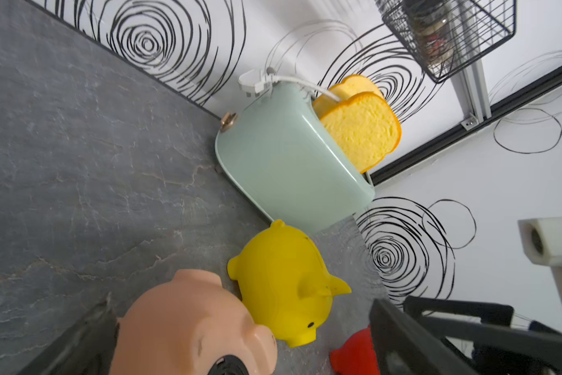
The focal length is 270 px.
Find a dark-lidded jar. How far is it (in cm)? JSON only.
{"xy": [424, 2], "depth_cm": 27.7}
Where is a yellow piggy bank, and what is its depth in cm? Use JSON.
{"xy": [289, 287], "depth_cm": 27.9}
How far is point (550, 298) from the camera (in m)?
0.570
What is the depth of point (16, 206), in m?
0.210
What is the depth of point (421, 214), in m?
0.776
